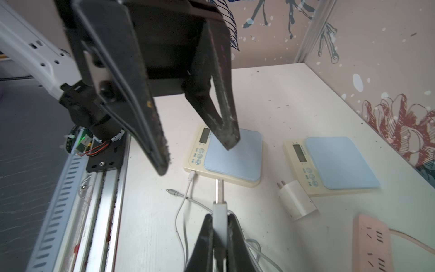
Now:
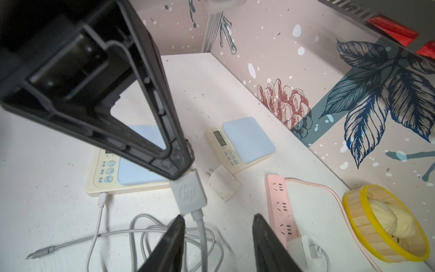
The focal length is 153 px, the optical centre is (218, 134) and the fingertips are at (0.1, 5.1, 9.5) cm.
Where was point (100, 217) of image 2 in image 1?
[188, 187]
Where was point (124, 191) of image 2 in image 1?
[206, 175]
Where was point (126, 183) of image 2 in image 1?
[209, 169]
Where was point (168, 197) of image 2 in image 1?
[237, 193]
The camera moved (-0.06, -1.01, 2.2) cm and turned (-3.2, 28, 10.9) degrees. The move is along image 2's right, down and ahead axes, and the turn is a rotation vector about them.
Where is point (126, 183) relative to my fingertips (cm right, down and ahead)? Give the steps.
In image 1: (209, 169)
Lens distortion: small
Without the rotation = (209, 169) rotated by (3.2, -28, -10.9) degrees = (134, 174)
Parallax in y = 174 − 183 = -9 px, too small to triangulate
Depth ≈ 26.4 cm
Right of the camera ≈ -15.9 cm
Down from the camera ≈ 7.9 cm
Offset = (right, down, depth) − fingertips = (-15.9, 7.9, 26.4) − (0.1, 5.1, 9.5) = (-16.0, 2.8, 16.9) cm
Would the fingertips close on that exact spot? no
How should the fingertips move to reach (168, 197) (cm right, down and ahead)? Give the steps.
In image 1: (237, 193)
Lens distortion: small
Without the rotation = (237, 193) rotated by (3.2, -28, -10.9) degrees = (171, 188)
Parallax in y = 188 − 197 = -9 px, too small to triangulate
Depth ≈ 30.2 cm
Right of the camera ≈ -9.9 cm
Down from the camera ≈ 11.5 cm
Offset = (right, down, depth) − fingertips = (-9.9, 11.5, 30.2) − (0.1, 5.1, 9.5) = (-10.0, 6.4, 20.7) cm
Would the fingertips close on that exact spot? no
